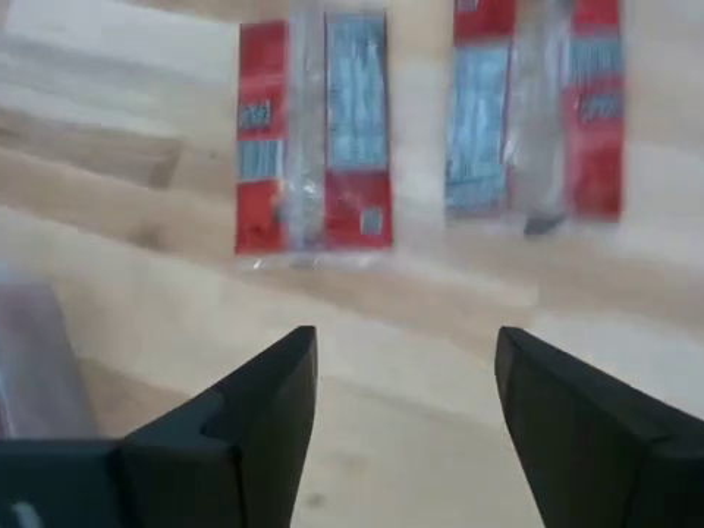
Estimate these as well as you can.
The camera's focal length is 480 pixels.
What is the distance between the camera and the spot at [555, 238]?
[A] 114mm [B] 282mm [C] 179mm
[B]
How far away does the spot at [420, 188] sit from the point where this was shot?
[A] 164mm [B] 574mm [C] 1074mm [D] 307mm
[D]
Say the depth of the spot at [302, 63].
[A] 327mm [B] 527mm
[A]
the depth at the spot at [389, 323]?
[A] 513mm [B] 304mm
[B]
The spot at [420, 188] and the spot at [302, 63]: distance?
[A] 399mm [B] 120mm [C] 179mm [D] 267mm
[B]
